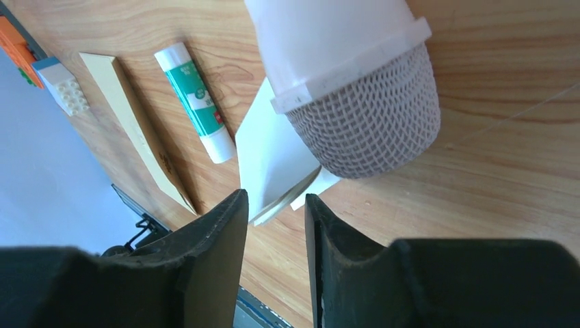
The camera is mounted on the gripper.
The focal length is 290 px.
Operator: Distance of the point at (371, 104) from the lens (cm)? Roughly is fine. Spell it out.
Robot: seven centimetres
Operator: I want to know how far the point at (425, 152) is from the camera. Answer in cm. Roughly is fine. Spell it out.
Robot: twelve centimetres
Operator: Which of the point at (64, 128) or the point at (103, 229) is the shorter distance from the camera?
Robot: the point at (64, 128)
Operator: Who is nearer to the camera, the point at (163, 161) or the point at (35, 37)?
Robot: the point at (163, 161)
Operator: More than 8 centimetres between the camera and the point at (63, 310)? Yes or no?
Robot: no
